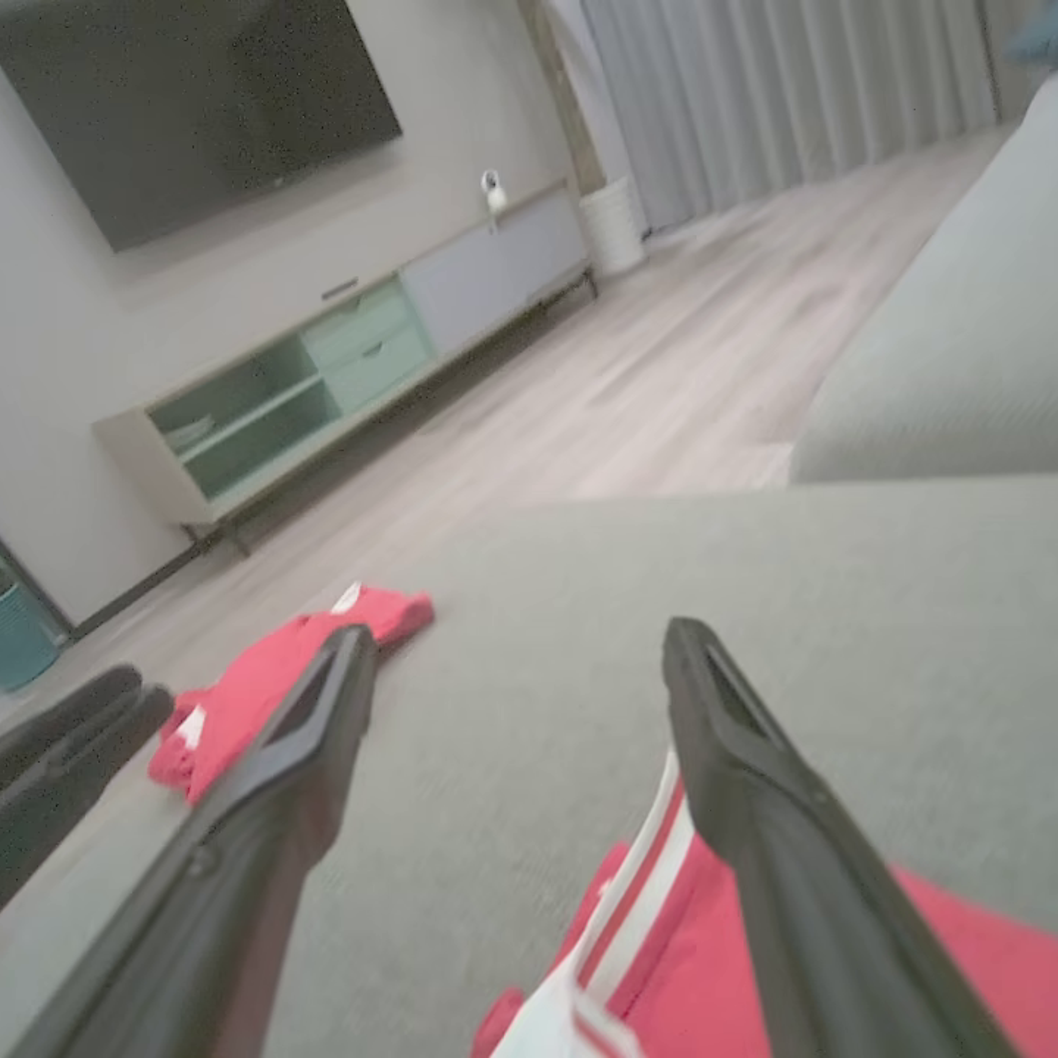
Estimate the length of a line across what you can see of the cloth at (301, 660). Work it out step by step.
Physical size ~ 19.1 cm
Edge pixels: (150, 776), (391, 592)
Apparent size = sqrt((391 - 150)**2 + (776 - 592)**2) = 303 px
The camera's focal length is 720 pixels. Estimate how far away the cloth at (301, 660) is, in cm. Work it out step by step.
Depth = focal length * physical size / apparent size = 720 * 19.1 / 303 = 45.4 cm
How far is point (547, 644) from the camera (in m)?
0.381
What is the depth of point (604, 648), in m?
0.355
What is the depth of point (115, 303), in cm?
219.1
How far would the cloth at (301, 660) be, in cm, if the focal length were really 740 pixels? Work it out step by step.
Depth = focal length * physical size / apparent size = 740 * 19.1 / 303 = 46.6 cm
